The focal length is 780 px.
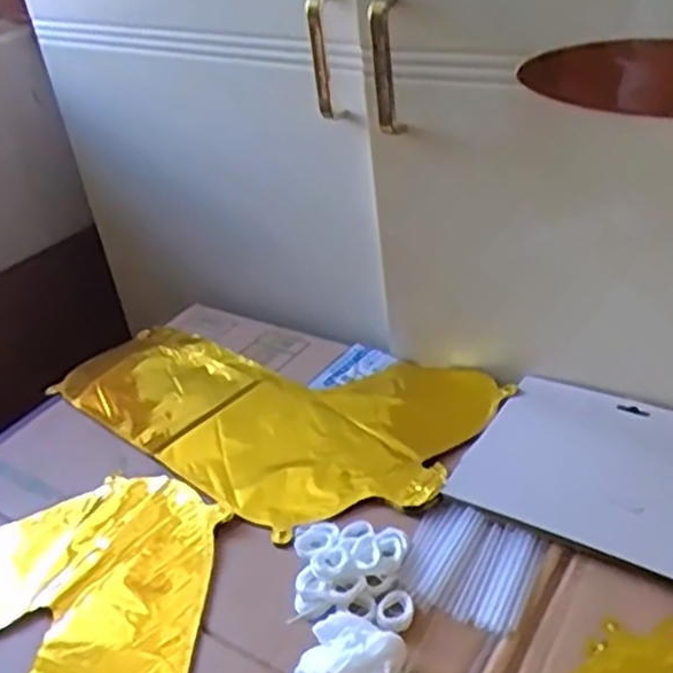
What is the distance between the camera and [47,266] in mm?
1098

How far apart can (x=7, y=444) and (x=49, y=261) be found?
18.05 inches

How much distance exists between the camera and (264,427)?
67.7 centimetres

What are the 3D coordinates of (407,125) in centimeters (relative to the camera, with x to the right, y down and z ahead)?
(5.8, -17.3, 63.5)

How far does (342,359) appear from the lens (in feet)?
2.50

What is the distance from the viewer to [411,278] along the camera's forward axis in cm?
72.6

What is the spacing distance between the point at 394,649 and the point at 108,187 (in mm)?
798

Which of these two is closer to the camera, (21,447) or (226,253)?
(21,447)

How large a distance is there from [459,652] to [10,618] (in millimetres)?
304

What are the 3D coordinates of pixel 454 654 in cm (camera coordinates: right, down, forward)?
(7.3, 19.5, 47.8)

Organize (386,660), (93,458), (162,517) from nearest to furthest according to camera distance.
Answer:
(386,660), (162,517), (93,458)

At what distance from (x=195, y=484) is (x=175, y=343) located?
250 mm

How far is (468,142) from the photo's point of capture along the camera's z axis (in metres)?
0.64

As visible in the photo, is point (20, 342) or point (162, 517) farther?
point (20, 342)

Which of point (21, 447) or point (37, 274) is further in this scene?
point (37, 274)

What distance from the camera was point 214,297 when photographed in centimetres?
118.3

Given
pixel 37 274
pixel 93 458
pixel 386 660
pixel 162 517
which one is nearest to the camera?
pixel 386 660

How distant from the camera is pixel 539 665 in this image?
46.3 cm

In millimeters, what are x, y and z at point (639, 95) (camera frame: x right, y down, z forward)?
(201, -160, 512)

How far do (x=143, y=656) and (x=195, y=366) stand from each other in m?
0.33

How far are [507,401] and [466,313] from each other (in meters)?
0.10

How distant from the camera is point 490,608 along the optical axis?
499mm

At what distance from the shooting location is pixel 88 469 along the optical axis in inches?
25.35
